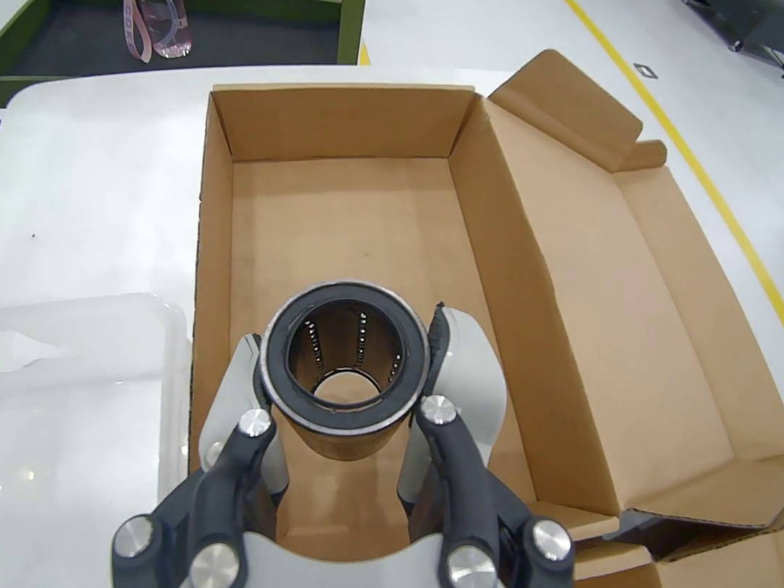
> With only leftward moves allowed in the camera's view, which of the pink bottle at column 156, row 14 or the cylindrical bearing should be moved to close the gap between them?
The cylindrical bearing.
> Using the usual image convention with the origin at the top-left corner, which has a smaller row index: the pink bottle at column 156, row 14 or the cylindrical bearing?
The pink bottle.
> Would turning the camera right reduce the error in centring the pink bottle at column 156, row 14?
No.
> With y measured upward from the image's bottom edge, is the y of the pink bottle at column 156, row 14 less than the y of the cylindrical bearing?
No.
